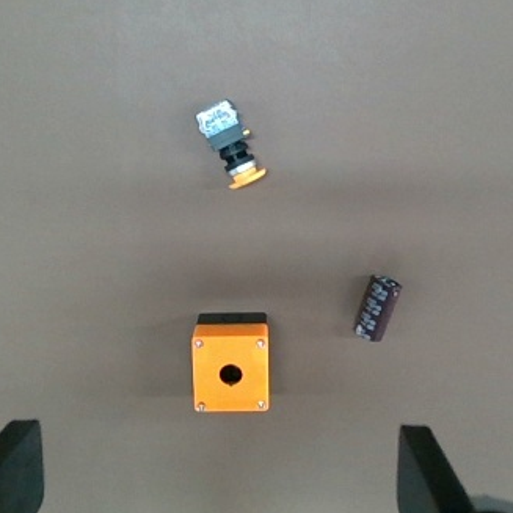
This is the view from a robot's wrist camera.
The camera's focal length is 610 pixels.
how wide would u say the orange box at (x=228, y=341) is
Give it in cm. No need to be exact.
Roughly 7 centimeters
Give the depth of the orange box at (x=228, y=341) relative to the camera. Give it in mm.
Roughly 573 millimeters
